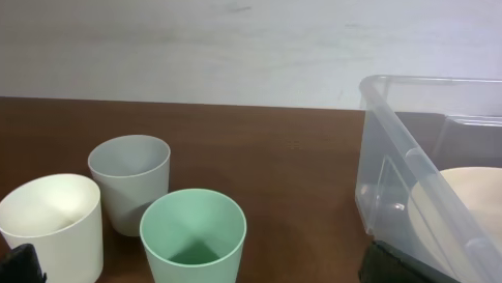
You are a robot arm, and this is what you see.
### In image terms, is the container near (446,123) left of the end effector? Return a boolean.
False

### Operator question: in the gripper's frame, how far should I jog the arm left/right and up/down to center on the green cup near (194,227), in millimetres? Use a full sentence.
To line the gripper up with the green cup near (194,227) in its own frame, it should move 9 mm to the left and 120 mm down.

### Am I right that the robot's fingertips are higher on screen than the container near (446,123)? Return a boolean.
False.

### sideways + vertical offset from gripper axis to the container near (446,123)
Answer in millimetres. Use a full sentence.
The in-plane displacement from the gripper axis to the container near (446,123) amounts to 249 mm to the right and 62 mm down.

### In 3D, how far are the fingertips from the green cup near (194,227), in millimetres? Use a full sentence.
The gap from the gripper tips to the green cup near (194,227) is around 196 mm.

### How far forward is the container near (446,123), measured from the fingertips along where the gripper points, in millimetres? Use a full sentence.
Along the gripper's pointing direction, the container near (446,123) lies ahead of the fingertips by 245 mm.

